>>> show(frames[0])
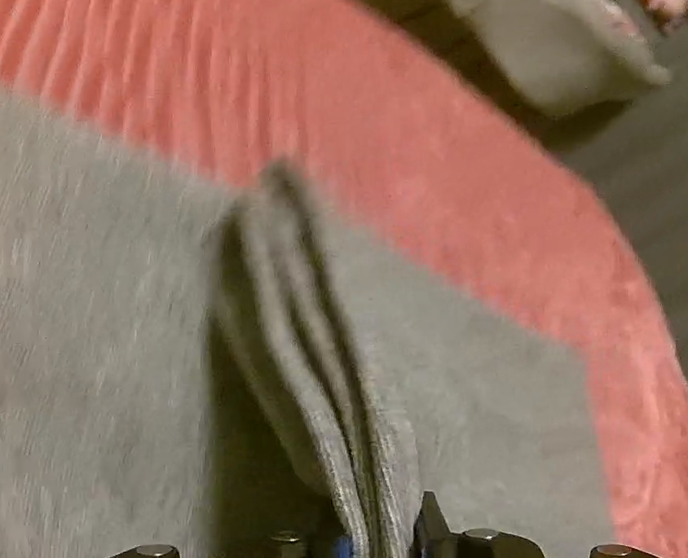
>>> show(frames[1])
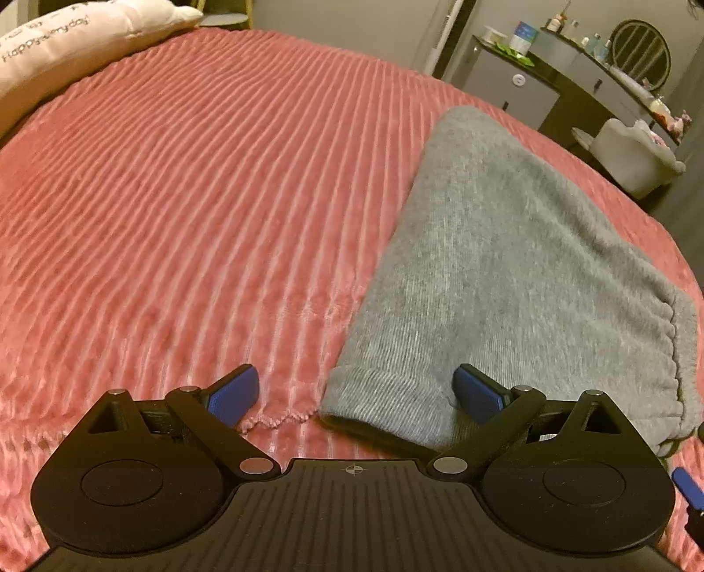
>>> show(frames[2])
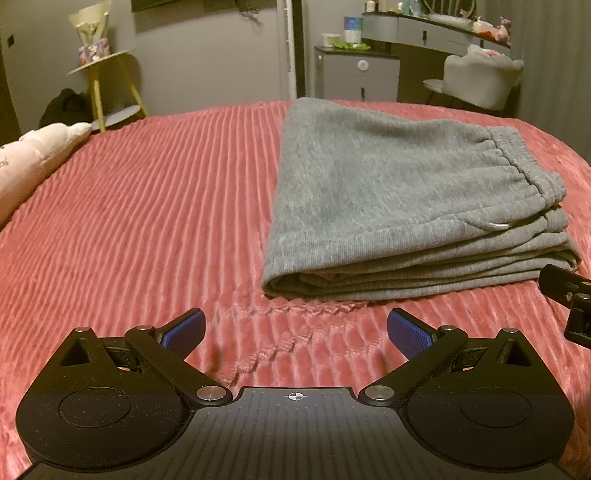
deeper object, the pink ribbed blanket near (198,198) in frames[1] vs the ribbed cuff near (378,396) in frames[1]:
The pink ribbed blanket.
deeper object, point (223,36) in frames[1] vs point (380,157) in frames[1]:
Point (223,36) in frames[1].
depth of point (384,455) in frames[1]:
152 millimeters.
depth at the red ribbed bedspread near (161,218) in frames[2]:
321 millimeters.
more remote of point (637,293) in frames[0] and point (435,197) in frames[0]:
Point (637,293) in frames[0].
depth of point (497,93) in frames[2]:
1060 millimeters.
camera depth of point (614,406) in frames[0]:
469 millimeters.
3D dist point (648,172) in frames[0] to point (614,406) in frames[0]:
1239 millimeters.
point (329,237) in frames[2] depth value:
217 millimeters.
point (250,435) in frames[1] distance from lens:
150 millimeters.
